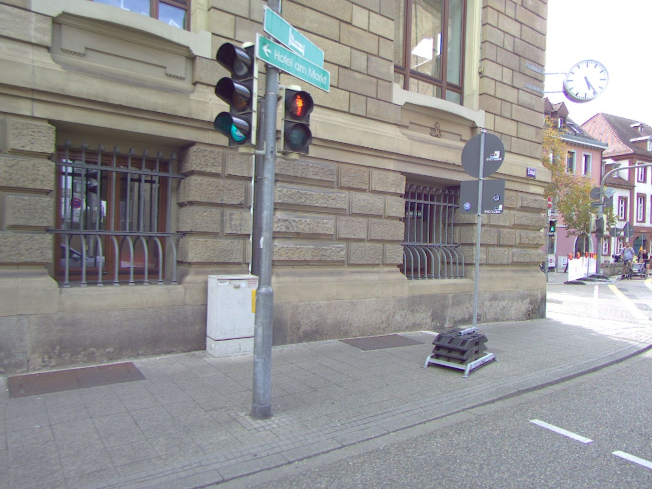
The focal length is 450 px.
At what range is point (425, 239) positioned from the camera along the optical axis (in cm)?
979

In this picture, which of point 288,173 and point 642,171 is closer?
point 288,173

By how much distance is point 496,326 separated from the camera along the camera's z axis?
8688mm

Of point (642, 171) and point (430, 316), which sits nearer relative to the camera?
point (430, 316)

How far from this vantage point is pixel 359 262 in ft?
24.4

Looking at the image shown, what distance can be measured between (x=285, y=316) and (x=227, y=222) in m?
1.54

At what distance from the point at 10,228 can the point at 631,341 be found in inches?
374

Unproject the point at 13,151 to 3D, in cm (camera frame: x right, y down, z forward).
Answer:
(-338, -97, 466)

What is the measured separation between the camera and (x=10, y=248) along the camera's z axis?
4.60 meters

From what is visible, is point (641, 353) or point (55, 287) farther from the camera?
point (641, 353)

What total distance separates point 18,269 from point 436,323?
6720mm

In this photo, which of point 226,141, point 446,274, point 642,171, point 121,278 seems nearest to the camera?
point 226,141

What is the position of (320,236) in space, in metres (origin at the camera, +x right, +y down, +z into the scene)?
(-0.08, -0.12, 6.94)

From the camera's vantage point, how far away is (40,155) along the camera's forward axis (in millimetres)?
4737

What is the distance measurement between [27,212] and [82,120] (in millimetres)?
1183

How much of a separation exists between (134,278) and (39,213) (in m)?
1.45

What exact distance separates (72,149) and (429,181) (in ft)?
21.9

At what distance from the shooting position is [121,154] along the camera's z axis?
595 centimetres

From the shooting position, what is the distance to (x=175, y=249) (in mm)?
6070

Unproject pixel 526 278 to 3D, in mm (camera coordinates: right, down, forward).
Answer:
(4425, 726, 10333)

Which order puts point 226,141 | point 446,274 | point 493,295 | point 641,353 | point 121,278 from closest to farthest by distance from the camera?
point 226,141, point 121,278, point 641,353, point 446,274, point 493,295

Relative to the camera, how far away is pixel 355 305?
7263 mm

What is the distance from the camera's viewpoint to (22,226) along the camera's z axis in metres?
4.71
